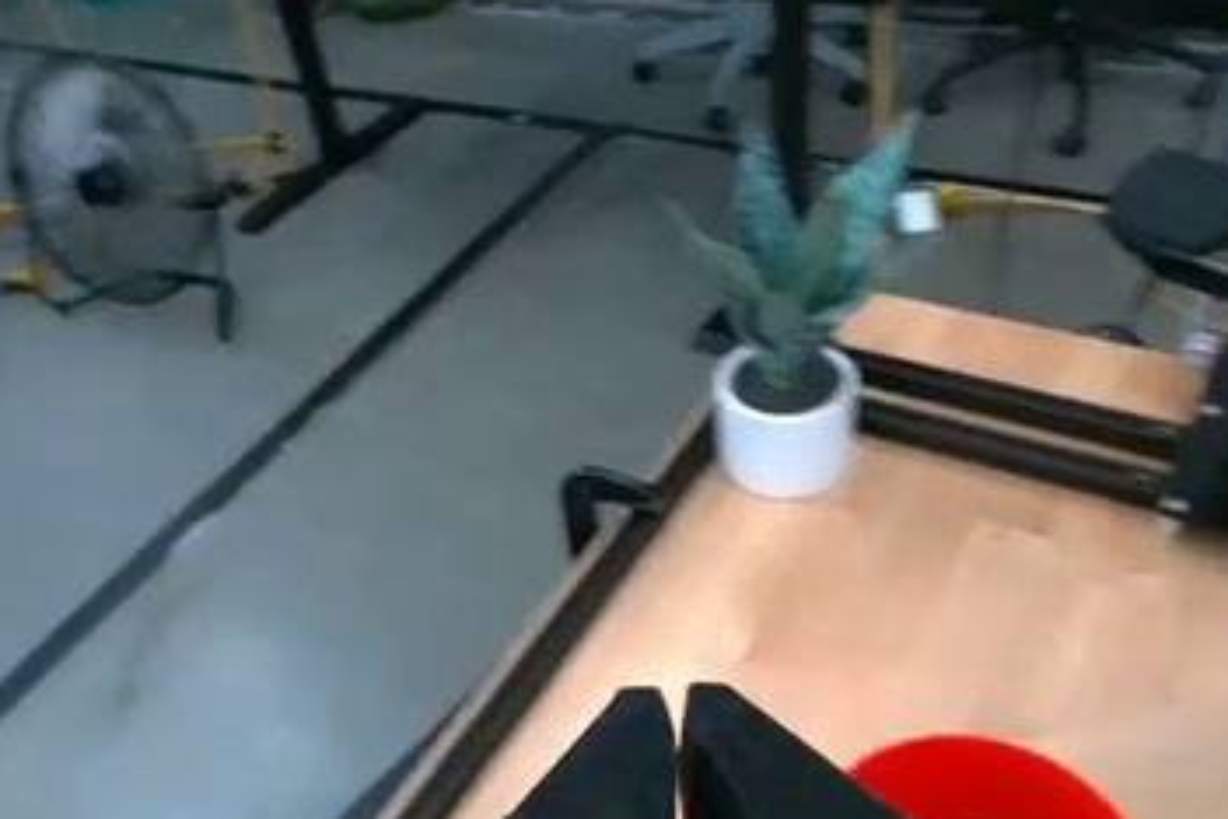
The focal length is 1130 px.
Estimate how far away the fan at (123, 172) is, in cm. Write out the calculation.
Actual size ~ 53.5 cm
Endpoints: (114, 297), (131, 71)
Size in the image = sqrt((131 - 114)**2 + (297 - 71)**2) = 227 px
Depth = focal length * actual size / size in the image = 1130 * 53.5 / 227 = 266.3 cm
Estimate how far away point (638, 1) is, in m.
4.051
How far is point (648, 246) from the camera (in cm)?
274.8
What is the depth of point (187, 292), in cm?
284.4
